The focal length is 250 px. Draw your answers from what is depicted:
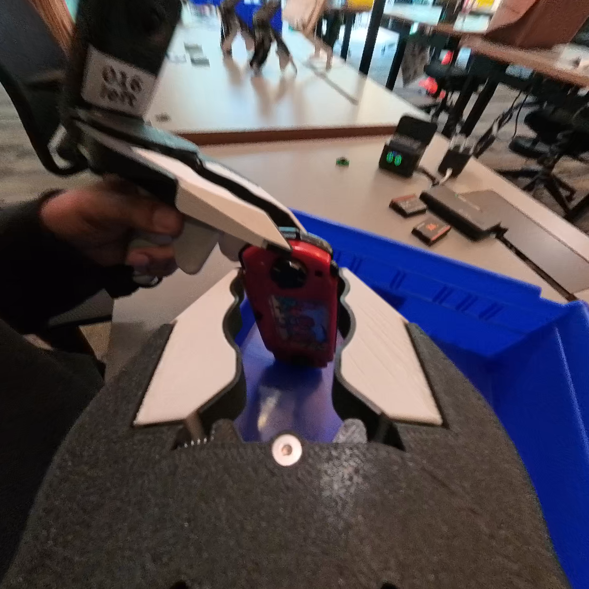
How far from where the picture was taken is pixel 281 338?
19.9cm

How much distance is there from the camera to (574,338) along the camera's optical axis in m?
0.201

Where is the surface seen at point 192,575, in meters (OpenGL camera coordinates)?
(-0.015, -0.043, -0.037)

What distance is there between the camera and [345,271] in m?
0.128

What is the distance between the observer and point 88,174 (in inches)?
64.86

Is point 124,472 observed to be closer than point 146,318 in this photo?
Yes

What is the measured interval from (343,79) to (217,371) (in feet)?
3.725

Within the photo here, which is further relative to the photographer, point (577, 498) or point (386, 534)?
point (577, 498)

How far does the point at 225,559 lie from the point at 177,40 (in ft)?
5.133

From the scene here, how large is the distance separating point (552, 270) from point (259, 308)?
0.474 metres

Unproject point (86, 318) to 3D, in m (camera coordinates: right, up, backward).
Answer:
(-0.280, -0.033, -0.334)

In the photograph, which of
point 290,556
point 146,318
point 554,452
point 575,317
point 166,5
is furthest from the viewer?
point 146,318

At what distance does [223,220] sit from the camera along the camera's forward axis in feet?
0.418

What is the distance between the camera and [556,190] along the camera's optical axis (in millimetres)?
1682

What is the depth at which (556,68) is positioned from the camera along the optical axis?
118.6cm

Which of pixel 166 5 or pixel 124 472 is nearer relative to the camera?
pixel 124 472

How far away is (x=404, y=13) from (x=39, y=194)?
9.610 ft

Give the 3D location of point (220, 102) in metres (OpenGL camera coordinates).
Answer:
(-0.193, 0.498, -0.642)

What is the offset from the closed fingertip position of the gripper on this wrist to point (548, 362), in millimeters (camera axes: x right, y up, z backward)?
(219, -73, -60)

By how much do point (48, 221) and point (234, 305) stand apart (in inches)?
7.10

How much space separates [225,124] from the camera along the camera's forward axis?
55.9cm

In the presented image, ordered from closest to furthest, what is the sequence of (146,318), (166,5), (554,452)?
1. (166,5)
2. (554,452)
3. (146,318)

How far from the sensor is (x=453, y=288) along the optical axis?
9.52 inches

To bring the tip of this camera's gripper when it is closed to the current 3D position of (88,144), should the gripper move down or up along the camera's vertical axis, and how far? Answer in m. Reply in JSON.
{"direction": "up", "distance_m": 0.064}

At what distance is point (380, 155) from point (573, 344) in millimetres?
467

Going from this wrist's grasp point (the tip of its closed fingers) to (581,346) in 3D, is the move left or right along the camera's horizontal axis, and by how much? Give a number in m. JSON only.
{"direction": "right", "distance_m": 0.226}

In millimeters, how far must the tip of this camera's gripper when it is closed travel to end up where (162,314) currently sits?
206
